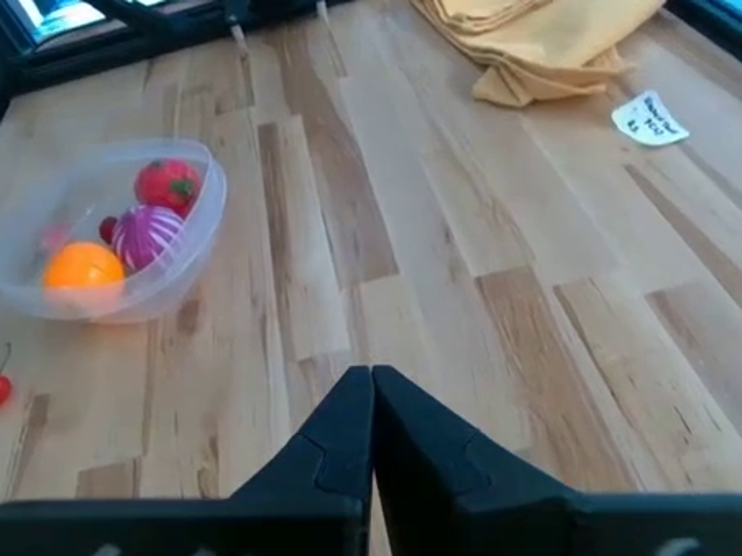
> Would the hand remain short of the small white label following a 20 cm forward move along its axis?
Yes
> Should the hand be moved left or right to match up with the small white label?
Right
> How far vertically does the small white label sit from the gripper's forward line, in the gripper's own frame?
Up 4.0 cm
